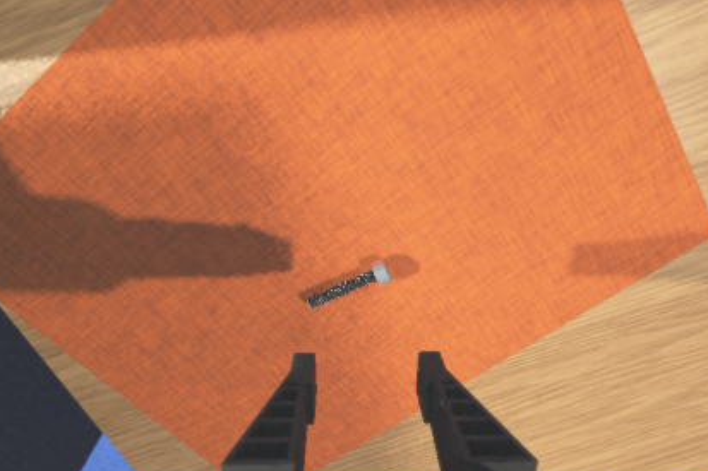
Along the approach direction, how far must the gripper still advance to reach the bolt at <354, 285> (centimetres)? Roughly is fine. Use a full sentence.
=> The along-axis distance from the fingertips to the bolt at <354, 285> works out to 9 centimetres.
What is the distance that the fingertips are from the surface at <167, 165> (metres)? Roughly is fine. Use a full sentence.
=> From the fingertips, the distance to the surface at <167, 165> comes to 0.15 metres.
